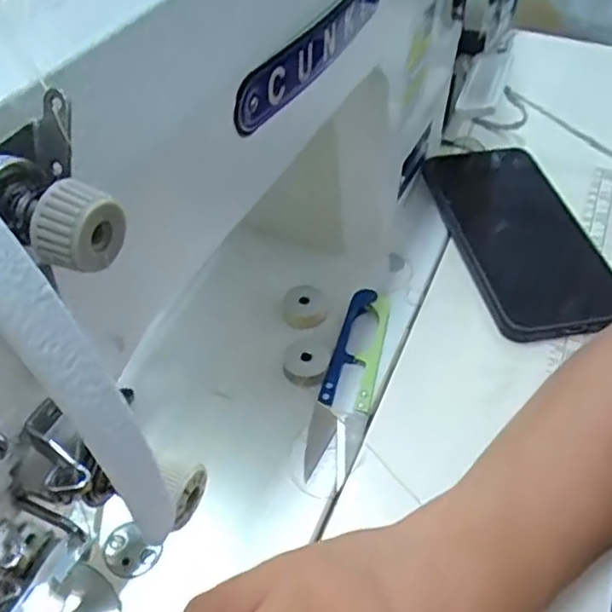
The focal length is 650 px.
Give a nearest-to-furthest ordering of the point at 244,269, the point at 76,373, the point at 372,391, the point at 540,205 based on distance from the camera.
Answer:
the point at 76,373 < the point at 372,391 < the point at 244,269 < the point at 540,205

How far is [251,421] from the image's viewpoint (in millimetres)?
331

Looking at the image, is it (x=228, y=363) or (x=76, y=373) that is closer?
(x=76, y=373)

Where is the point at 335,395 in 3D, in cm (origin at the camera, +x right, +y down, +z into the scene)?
(1.5, 4.7, 33.7)

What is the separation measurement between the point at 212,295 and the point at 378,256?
0.11 m

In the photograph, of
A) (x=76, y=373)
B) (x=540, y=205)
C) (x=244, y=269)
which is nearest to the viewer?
(x=76, y=373)

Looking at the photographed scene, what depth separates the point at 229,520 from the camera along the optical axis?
305mm

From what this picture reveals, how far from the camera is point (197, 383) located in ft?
1.13

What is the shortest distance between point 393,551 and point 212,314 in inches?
7.01

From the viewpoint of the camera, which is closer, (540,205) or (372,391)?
(372,391)

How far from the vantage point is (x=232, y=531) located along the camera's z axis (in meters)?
0.30

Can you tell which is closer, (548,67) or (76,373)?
(76,373)

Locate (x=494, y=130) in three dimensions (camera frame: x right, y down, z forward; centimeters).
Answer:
(14.7, -13.6, 50.4)

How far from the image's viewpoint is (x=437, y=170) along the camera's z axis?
462 millimetres

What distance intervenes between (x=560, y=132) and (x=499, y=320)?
17.7 centimetres

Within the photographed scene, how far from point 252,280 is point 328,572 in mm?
201

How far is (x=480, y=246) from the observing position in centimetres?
40.6

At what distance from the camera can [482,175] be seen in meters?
0.46

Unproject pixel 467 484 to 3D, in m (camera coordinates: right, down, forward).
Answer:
(0.065, 0.071, 0.260)

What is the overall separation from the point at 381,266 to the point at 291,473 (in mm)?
150

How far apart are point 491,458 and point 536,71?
1.731ft

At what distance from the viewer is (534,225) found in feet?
1.34

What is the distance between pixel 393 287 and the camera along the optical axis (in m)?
0.39
